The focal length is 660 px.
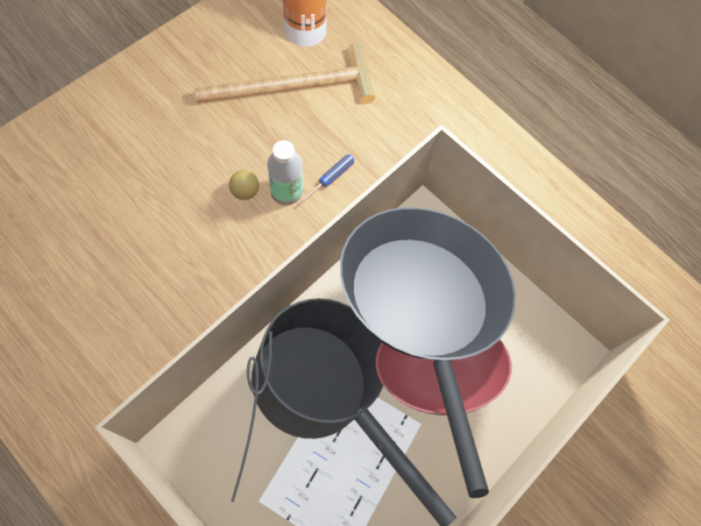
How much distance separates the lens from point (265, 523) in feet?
2.919

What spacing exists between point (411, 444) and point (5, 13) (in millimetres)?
1844

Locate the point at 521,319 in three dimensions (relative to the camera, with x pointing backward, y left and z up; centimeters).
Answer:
(-101.7, -26.3, -8.7)

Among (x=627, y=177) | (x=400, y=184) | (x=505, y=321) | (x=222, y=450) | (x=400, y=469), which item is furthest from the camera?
(x=627, y=177)

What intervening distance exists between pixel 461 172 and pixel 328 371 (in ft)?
1.150

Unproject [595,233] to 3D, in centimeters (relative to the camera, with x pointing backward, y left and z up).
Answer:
(-108.2, -40.1, 4.8)

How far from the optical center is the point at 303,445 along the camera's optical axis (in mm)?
921

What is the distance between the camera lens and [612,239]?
3.543 feet

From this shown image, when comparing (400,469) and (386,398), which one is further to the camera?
(386,398)

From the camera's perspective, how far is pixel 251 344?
0.979 metres

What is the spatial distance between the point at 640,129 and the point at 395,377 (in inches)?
58.14

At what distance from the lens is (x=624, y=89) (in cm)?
202.5

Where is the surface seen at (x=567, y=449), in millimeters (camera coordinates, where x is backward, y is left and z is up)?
(-952, -312, -268)

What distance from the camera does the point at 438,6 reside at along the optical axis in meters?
2.102

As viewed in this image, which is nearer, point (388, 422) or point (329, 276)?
point (388, 422)

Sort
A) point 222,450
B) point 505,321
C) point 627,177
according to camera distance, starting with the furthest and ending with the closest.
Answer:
point 627,177
point 222,450
point 505,321

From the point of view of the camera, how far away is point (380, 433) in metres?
0.825

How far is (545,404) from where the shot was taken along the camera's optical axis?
3.186ft

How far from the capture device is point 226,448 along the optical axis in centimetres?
92.2

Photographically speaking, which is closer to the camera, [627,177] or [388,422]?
[388,422]

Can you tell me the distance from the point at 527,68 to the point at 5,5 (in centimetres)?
159.8

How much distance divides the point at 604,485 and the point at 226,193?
2.352 ft

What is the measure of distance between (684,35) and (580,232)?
1.016 metres
